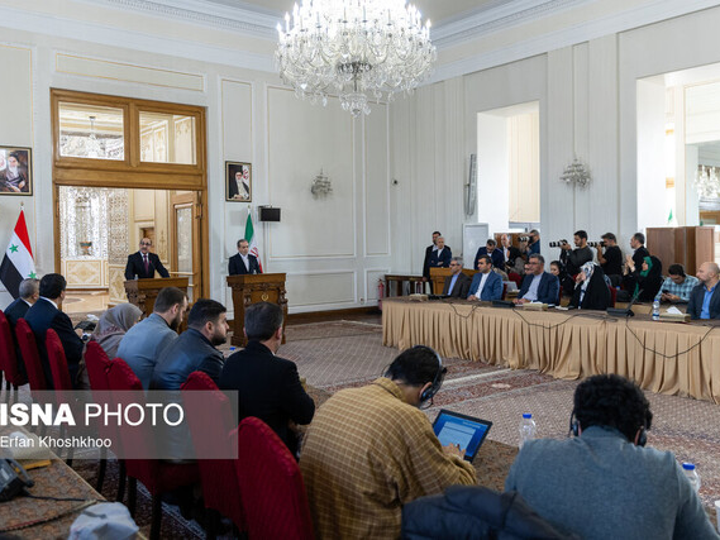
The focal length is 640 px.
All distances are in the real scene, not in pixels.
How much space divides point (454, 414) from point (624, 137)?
309 inches

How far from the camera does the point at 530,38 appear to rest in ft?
33.7

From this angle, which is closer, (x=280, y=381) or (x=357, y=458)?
(x=357, y=458)

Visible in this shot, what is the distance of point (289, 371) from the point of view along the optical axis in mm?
2657

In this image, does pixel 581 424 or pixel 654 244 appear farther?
pixel 654 244

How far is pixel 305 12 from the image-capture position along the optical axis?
22.9ft

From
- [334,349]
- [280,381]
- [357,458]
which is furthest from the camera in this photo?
[334,349]

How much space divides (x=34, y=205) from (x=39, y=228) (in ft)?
1.05

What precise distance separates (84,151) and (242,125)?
2581 millimetres

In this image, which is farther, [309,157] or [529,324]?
[309,157]

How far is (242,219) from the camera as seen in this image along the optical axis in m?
10.7

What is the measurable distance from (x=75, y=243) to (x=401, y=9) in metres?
12.8

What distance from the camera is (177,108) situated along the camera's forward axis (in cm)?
1009

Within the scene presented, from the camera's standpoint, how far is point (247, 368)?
2.66 meters

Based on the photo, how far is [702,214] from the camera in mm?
15351

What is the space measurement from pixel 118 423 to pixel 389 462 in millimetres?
1554

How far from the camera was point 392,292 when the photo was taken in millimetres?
12624

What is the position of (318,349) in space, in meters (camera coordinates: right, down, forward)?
(-0.56, 1.07, 8.54)

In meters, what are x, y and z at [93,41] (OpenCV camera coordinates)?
(-3.87, -3.32, 9.22)

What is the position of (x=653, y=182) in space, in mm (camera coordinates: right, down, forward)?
(4314, -1283, 9340)

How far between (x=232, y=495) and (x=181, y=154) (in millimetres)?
8672

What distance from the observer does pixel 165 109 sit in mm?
9964

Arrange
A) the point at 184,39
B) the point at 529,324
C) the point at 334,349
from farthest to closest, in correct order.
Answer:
the point at 184,39 > the point at 334,349 > the point at 529,324
